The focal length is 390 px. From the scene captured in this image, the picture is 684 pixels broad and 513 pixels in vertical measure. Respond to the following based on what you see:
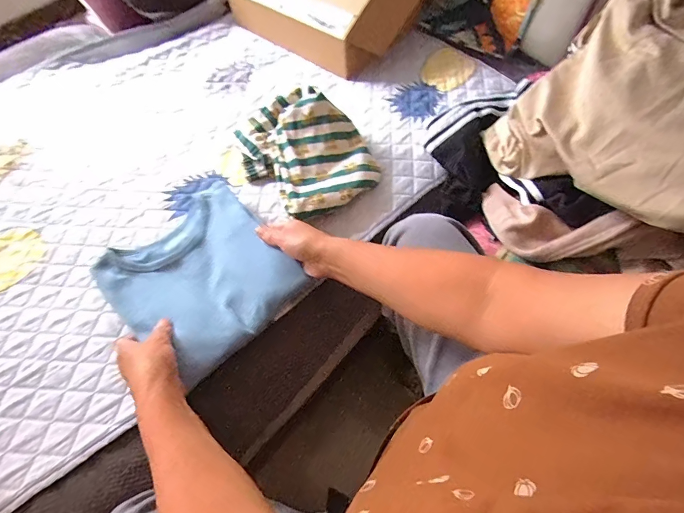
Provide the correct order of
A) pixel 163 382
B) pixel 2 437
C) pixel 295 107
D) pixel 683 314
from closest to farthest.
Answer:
pixel 683 314
pixel 163 382
pixel 2 437
pixel 295 107

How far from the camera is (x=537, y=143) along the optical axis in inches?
22.46

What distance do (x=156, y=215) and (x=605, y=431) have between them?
25.93 inches

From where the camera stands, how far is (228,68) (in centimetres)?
84.9

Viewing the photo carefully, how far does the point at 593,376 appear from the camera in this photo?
9.15 inches

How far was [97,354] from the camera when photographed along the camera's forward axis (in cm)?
53.9

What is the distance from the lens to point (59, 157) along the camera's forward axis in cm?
72.4

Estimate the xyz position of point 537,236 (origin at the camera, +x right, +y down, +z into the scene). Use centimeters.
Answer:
(29.4, -3.1, 59.2)

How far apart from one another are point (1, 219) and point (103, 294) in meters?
0.254

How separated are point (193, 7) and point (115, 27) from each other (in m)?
0.185

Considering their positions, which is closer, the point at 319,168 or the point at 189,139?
the point at 319,168

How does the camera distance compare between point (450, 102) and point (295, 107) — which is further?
point (450, 102)

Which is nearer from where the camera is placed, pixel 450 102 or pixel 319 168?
pixel 319 168

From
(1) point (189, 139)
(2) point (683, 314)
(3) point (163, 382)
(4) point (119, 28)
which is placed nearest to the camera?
(2) point (683, 314)

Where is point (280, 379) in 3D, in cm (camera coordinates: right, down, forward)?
(-9.2, 18.2, 58.2)

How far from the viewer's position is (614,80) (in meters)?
0.518

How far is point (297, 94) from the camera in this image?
2.207ft

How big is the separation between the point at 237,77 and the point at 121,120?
0.249 m

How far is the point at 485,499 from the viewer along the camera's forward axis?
24.7 centimetres

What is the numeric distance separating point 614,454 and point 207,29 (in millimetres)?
1048

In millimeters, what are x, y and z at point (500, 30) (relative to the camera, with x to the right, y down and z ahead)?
(328, -470, 816)

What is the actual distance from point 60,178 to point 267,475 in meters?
0.615

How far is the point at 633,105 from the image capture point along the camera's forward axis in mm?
506
